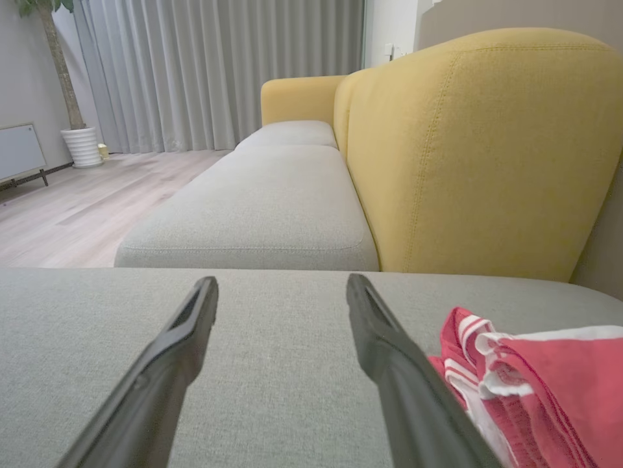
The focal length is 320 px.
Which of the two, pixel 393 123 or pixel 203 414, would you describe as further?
pixel 393 123

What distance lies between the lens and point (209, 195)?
824 mm

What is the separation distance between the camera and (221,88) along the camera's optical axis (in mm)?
3551

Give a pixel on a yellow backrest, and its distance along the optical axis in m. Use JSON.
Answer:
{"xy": [478, 149], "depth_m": 0.490}

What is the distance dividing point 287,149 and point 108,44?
10.868 ft

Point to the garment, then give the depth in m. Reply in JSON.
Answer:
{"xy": [575, 383], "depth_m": 0.191}

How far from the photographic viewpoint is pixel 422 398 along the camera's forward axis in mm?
67

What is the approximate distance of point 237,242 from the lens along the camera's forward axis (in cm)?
62.9

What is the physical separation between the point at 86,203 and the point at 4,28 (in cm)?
183.5

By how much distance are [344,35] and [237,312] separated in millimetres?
3718

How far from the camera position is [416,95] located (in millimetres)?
541

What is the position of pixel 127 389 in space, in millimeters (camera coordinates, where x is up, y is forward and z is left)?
(-33, 61, 39)

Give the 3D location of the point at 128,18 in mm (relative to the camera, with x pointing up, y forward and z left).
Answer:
(2262, 3268, 1909)

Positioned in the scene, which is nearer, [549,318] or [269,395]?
[269,395]

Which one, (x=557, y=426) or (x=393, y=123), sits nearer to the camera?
(x=557, y=426)

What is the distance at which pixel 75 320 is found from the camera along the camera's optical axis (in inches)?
13.22

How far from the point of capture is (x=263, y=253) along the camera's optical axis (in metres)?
0.617

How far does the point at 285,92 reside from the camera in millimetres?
2729

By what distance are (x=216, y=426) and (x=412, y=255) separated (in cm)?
44.5
